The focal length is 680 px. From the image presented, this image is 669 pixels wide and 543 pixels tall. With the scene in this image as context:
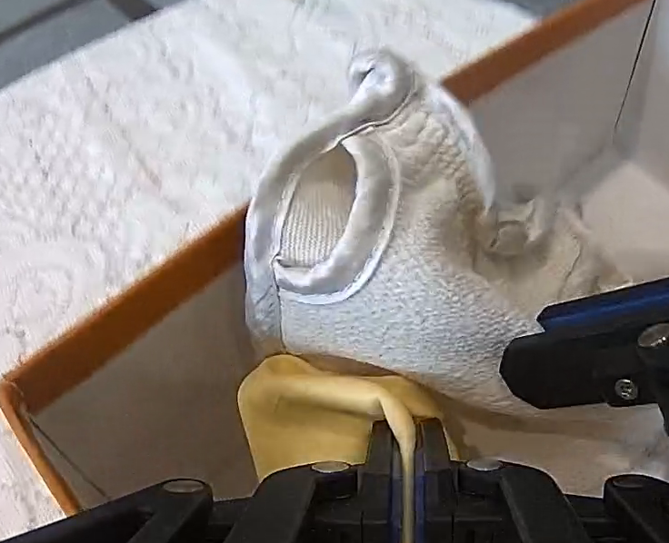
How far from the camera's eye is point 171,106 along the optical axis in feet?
1.135

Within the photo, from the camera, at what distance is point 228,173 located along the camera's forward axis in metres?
0.312

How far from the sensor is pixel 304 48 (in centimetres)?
37.5

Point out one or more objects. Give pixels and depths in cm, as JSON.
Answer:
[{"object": "yellow cloth", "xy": [320, 403], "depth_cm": 14.7}]

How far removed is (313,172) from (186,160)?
176mm

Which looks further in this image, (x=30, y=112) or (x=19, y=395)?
(x=30, y=112)

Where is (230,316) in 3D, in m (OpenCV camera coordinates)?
(-0.027, 0.011, 0.174)

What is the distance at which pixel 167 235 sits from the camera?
0.950 ft

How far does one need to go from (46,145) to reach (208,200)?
10.7cm

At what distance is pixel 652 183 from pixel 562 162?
0.186ft

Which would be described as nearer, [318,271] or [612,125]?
[318,271]

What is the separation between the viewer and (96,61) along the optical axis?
37.9 cm

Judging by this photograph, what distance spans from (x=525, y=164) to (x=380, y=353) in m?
0.145

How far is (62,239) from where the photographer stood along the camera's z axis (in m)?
0.291

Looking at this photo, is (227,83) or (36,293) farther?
(227,83)

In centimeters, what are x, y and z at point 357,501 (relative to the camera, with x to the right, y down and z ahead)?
(0.3, 3.4, 9.8)

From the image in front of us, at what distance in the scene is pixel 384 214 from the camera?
0.489ft

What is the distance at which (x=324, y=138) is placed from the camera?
0.517 feet
